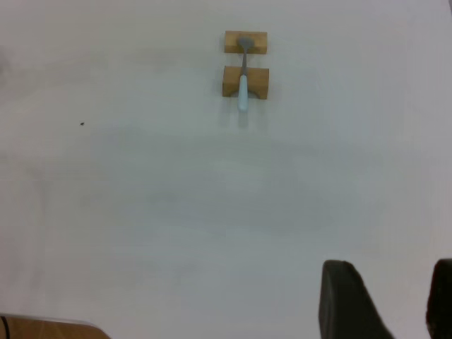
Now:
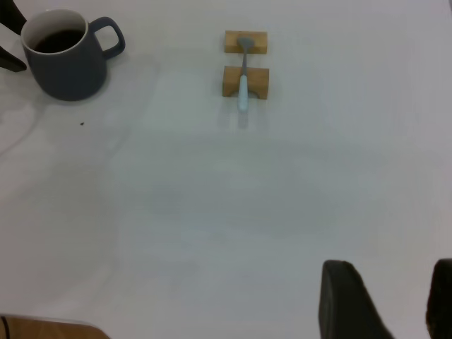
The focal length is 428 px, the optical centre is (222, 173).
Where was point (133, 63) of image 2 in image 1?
[133, 62]
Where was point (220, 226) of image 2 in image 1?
[220, 226]
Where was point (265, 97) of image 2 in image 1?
[265, 97]
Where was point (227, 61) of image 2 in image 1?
[226, 61]
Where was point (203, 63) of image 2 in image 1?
[202, 63]
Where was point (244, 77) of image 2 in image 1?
[243, 77]
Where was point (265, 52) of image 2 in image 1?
[264, 52]
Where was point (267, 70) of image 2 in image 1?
[267, 70]
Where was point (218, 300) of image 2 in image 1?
[218, 300]
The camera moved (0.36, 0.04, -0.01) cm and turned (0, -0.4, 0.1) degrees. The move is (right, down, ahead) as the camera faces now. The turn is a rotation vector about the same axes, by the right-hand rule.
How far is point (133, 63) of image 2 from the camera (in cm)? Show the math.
Same point in image 1: (133, 62)
Lens distortion: small
Corrected for the turn = (133, 62) rotated by (0, 0.4, -0.1) degrees = (136, 62)
Disparity in x = 136 - 133 = 3 px, too small to triangulate
Depth ~ 61.2 cm
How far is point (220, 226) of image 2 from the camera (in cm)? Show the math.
Same point in image 1: (220, 226)
Lens distortion: small
Corrected for the turn = (220, 226) rotated by (0, 0.4, -0.1) degrees = (223, 226)
Disparity in x = 223 - 220 = 3 px, too small to triangulate
Depth ~ 49.0 cm
